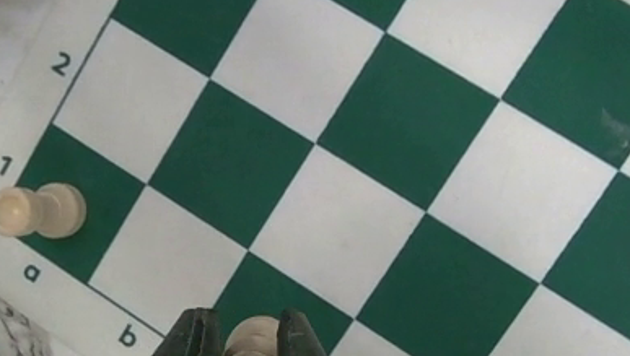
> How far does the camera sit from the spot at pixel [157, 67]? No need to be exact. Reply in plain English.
The spot at pixel [157, 67] sits 21 centimeters from the camera.
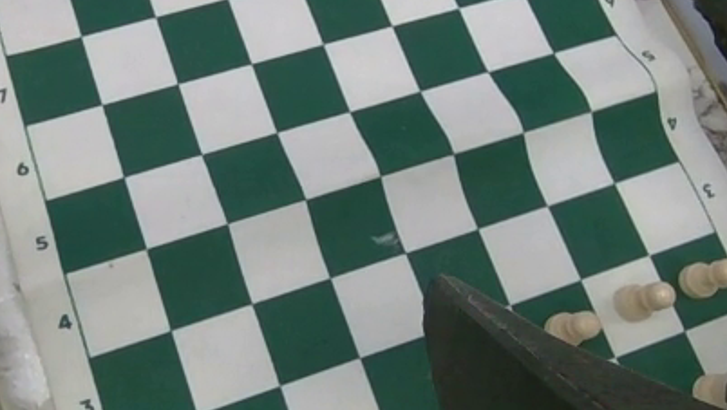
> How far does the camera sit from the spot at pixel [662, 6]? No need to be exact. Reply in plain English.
The spot at pixel [662, 6] sits 44 centimeters from the camera.
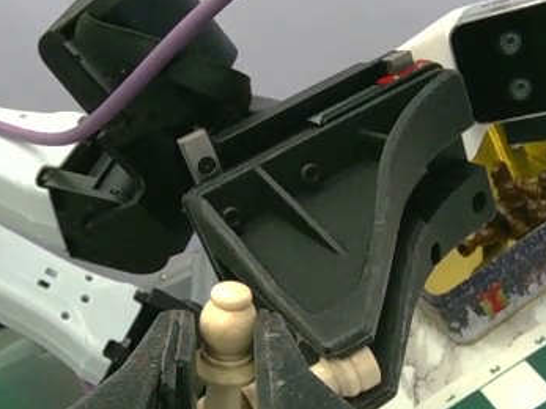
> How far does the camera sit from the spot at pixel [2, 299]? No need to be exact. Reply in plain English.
The spot at pixel [2, 299] sits 45 centimeters from the camera.
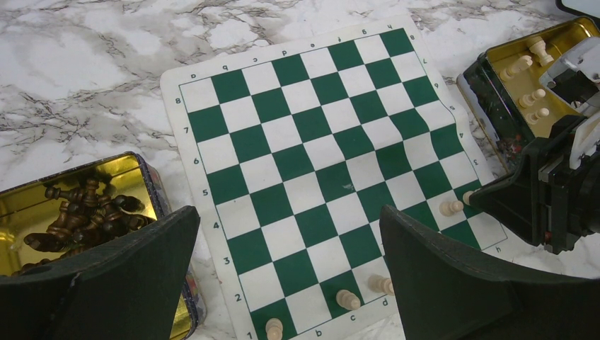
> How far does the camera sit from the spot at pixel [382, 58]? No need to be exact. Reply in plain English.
The spot at pixel [382, 58] sits 39 centimeters from the camera.
